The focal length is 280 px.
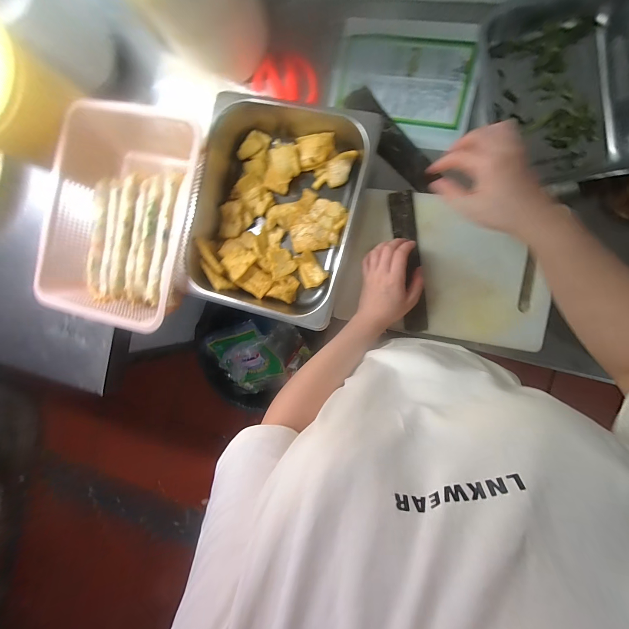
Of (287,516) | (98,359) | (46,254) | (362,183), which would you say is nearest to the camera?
(287,516)

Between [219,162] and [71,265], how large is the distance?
0.329 metres

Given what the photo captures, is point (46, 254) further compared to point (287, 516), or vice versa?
point (46, 254)

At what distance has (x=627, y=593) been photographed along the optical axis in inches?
4.87

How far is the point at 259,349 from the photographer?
0.864 m

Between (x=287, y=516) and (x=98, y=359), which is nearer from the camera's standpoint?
(x=287, y=516)

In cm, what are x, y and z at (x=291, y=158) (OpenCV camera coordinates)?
(-3.8, -25.8, 45.9)

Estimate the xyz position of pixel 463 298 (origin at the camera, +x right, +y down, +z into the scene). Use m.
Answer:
(0.227, -0.025, 0.422)

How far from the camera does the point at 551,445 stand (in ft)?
0.569

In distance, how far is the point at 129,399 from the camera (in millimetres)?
1506

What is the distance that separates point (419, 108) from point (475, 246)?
9.46 inches

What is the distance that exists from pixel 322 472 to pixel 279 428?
12.9cm

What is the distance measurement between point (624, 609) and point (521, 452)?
2.72 inches

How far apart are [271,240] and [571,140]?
472 mm

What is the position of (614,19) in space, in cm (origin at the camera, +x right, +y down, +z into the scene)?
(39.8, -39.1, 36.9)

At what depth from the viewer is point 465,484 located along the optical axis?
0.175 m

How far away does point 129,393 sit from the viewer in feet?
4.926

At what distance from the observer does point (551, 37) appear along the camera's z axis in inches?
15.56

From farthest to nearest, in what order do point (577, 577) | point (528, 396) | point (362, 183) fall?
point (362, 183)
point (528, 396)
point (577, 577)

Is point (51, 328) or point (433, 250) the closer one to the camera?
point (433, 250)

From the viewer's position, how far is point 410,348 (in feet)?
1.195

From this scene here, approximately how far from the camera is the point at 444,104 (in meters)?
0.435

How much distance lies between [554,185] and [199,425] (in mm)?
1908
